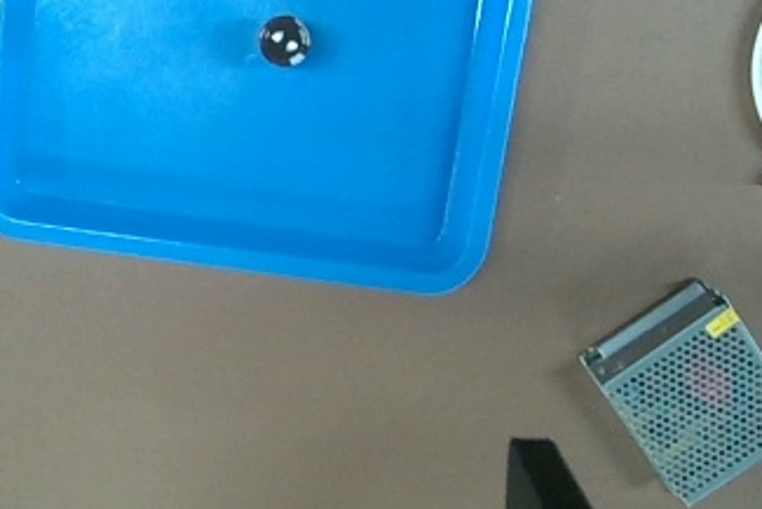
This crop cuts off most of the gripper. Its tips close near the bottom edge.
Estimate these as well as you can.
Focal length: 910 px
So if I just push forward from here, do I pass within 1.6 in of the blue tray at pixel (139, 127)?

No.

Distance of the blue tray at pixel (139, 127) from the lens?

Roughly 23.5 in.

